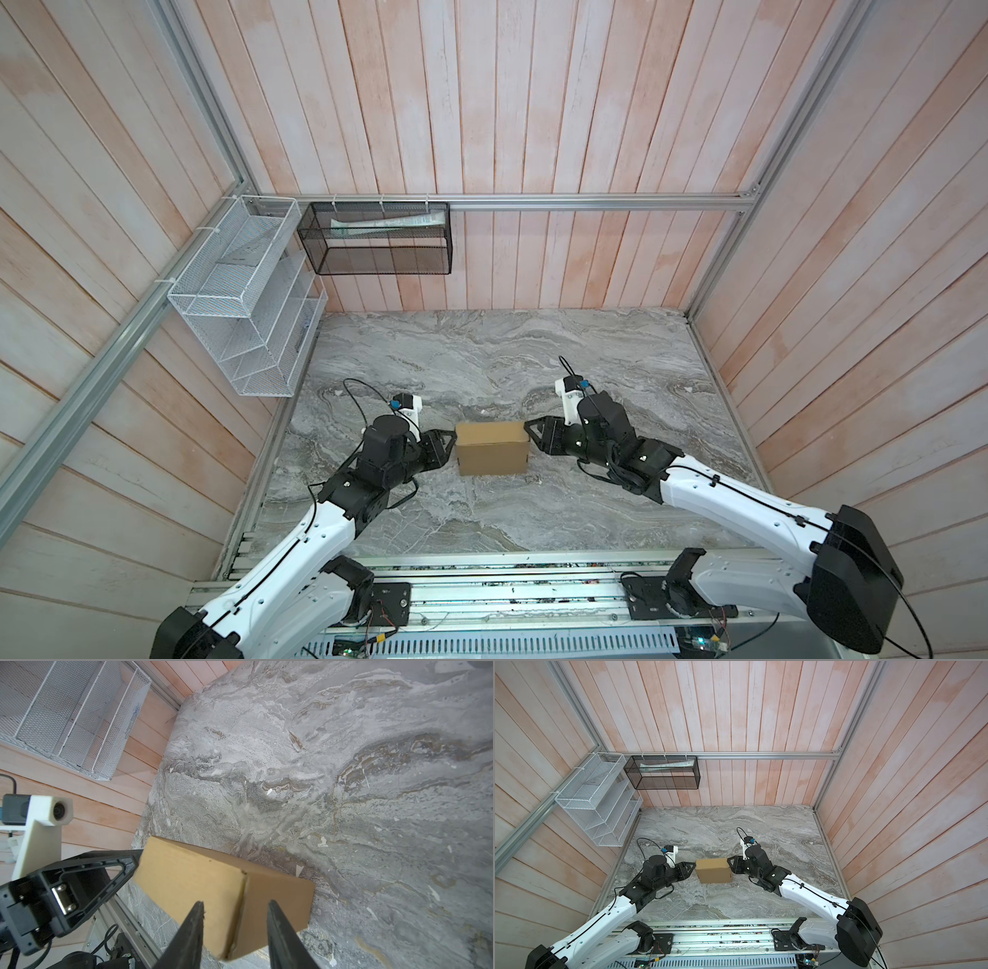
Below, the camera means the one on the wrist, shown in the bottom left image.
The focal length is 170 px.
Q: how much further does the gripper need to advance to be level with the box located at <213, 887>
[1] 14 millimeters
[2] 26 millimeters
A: [2] 26 millimeters
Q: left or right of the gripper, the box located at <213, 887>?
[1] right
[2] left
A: [2] left
